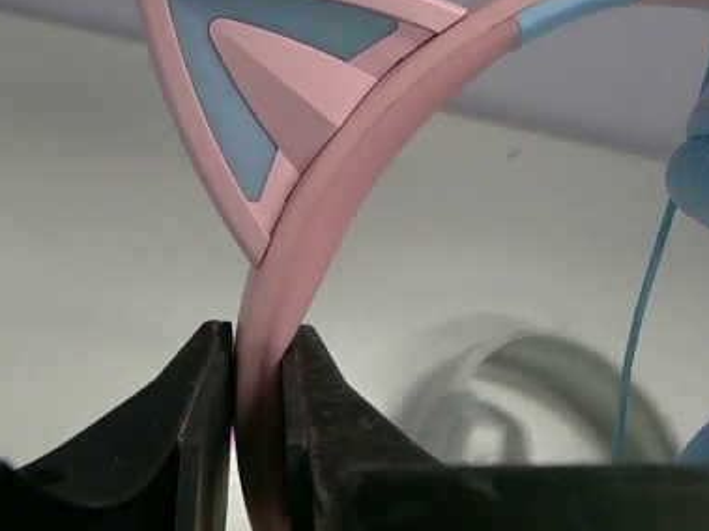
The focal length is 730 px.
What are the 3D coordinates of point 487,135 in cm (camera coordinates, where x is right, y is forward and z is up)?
(11.2, 63.6, 11.1)

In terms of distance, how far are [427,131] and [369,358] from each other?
0.210 metres

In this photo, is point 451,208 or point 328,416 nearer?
point 328,416

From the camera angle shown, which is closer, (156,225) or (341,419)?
(341,419)

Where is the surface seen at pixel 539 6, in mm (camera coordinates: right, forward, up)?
(29, 117, 41)

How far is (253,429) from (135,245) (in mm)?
397

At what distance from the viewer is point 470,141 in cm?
62.8

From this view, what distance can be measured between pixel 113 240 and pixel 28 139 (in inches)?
3.96

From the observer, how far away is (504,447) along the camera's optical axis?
41.9 cm

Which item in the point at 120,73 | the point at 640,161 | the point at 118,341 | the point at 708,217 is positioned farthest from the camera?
the point at 640,161

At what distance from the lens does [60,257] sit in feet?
1.572

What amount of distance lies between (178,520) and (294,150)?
6.3 cm

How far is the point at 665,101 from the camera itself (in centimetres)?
62.6

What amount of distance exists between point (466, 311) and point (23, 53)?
38.9 cm

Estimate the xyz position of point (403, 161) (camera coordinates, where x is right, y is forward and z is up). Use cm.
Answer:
(3.8, 59.7, 8.4)

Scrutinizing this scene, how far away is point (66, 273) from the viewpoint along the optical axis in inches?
18.72

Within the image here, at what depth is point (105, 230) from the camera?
1.629 feet

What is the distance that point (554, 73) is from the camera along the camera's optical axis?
0.600 meters

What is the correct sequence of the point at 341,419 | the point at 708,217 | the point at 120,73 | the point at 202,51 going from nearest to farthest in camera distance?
the point at 341,419
the point at 202,51
the point at 708,217
the point at 120,73

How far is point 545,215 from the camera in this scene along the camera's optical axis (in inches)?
24.32

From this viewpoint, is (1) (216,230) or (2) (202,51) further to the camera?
(1) (216,230)

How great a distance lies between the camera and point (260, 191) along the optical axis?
120 millimetres

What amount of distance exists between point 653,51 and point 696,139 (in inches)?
18.57
